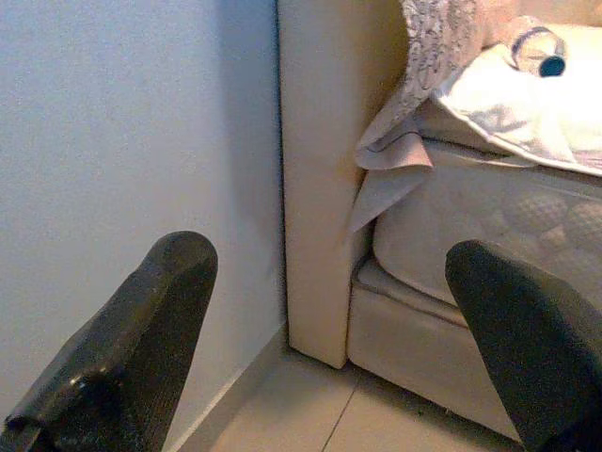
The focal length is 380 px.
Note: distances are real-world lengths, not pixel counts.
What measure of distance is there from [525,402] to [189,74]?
1.510 ft

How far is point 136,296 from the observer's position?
0.069 metres

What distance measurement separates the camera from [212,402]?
2.366 feet

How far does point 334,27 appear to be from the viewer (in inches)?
18.22

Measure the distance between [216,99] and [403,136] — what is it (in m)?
0.242

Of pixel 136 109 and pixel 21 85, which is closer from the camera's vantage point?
pixel 21 85

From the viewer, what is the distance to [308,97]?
1.725ft

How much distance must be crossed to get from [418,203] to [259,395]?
492mm

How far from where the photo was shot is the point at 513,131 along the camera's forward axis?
1.507 feet

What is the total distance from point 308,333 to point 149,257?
29.02 inches

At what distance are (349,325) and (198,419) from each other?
320mm

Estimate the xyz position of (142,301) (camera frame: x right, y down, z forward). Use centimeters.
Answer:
(-2.9, 1.3, 6.8)

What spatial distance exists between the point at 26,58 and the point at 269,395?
67.2 cm

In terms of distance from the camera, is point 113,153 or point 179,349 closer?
point 179,349

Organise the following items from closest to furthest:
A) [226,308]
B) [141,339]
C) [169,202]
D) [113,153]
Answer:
[141,339] → [113,153] → [169,202] → [226,308]

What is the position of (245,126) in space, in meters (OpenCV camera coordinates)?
(-0.085, -0.146, 0.549)

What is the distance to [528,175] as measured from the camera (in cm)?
46.2

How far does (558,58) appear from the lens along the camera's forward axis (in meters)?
0.515

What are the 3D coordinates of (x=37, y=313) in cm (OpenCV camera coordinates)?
(-26.2, 8.2, 37.3)

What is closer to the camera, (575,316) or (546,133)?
(575,316)

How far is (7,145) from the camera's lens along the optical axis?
0.309 metres

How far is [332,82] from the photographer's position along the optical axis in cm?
49.5

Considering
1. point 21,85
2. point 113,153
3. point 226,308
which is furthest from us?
point 226,308
